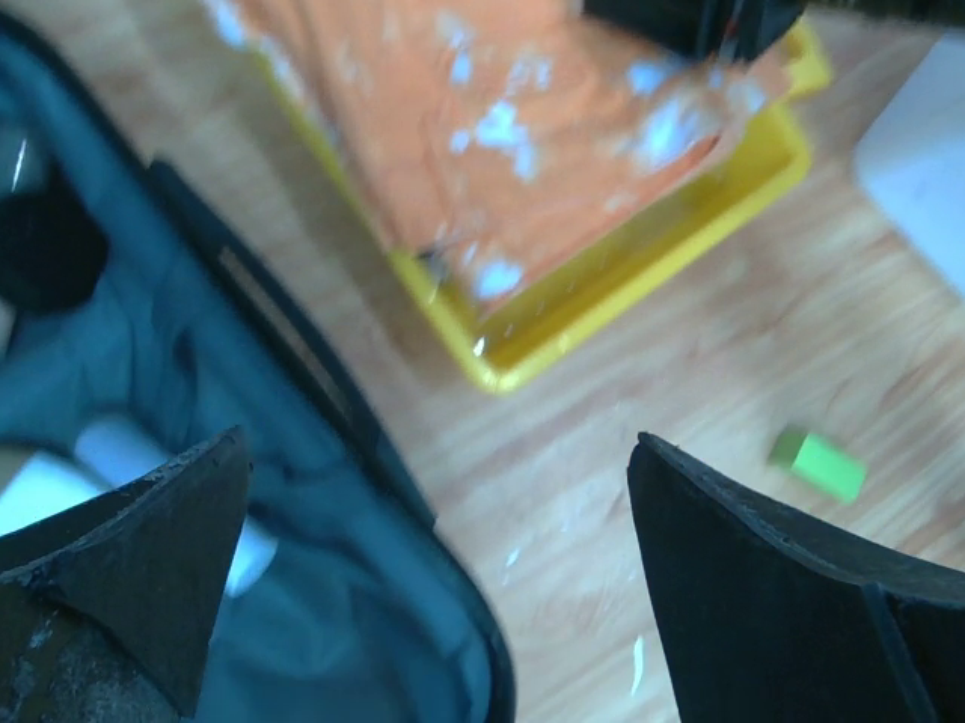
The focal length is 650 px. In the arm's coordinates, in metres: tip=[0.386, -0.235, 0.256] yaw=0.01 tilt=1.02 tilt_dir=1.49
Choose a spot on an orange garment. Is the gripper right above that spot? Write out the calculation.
Orange garment: pixel (520, 124)
Where the gripper would land: (391, 443)
Error right in the image: about 0.063 m
Error up in the image: about 0.160 m
Image right, in the arm's axes = (cos(yaw), sin(yaw)) = (cos(0.01), sin(0.01)) = (1.000, 0.010)
Image up, in the arm's axes = (-sin(yaw), cos(yaw)) = (-0.010, 1.000)
Move = error right * image right + error up * image up = 0.063 * (1.000, 0.010) + 0.160 * (-0.010, 1.000) = (0.061, 0.161) m
Target = tip + move = (0.386, -0.235) + (0.061, 0.161) = (0.447, -0.074) m
Length of the move = sqrt(0.061^2 + 0.161^2) = 0.172 m
Lined up (within 0.02 m)? 0.172 >= 0.02, so no
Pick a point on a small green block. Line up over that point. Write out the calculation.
Small green block: pixel (804, 452)
Where the gripper would land: (391, 443)
Error right in the image: about 0.268 m
Error up in the image: about -0.002 m
Image right, in the arm's axes = (cos(yaw), sin(yaw)) = (cos(0.01), sin(0.01)) = (1.000, 0.010)
Image up, in the arm's axes = (-sin(yaw), cos(yaw)) = (-0.010, 1.000)
Move = error right * image right + error up * image up = 0.268 * (1.000, 0.010) + (-0.002) * (-0.010, 1.000) = (0.268, 0.001) m
Target = tip + move = (0.386, -0.235) + (0.268, 0.001) = (0.654, -0.234) m
Length of the move = sqrt(0.268^2 + 0.001^2) = 0.268 m
Lined up before the move (within 0.02 m)? 0.268 >= 0.02, so no
